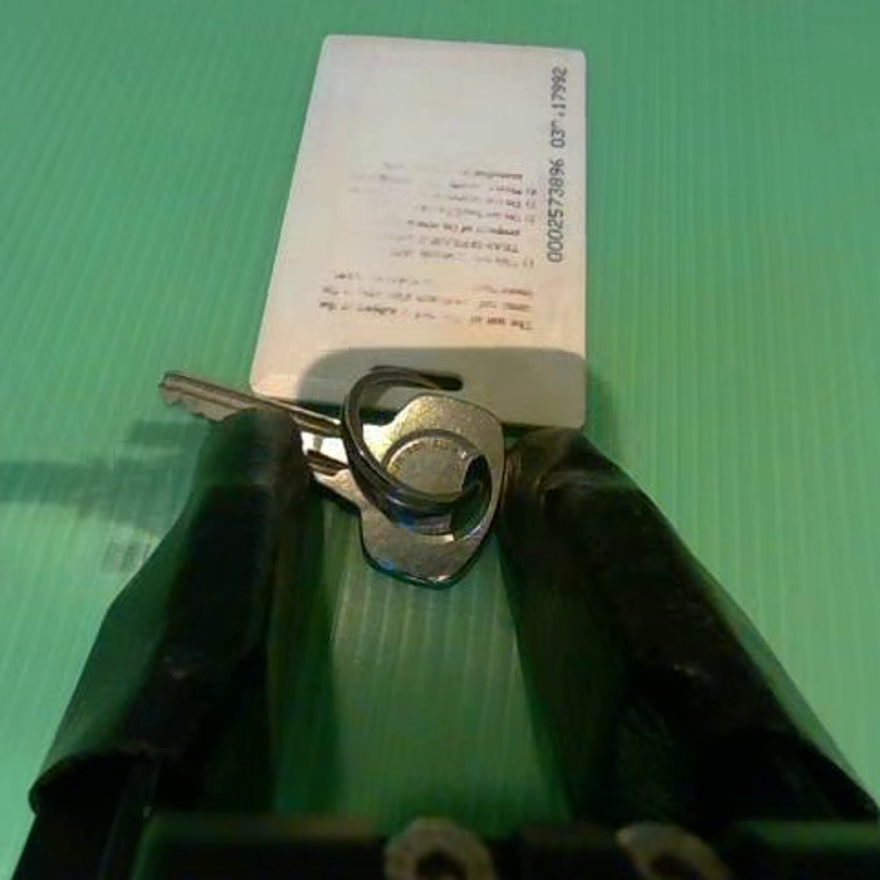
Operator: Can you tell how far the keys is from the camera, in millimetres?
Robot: approximately 101 millimetres
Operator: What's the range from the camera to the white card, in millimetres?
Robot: approximately 120 millimetres
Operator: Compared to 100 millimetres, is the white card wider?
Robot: no
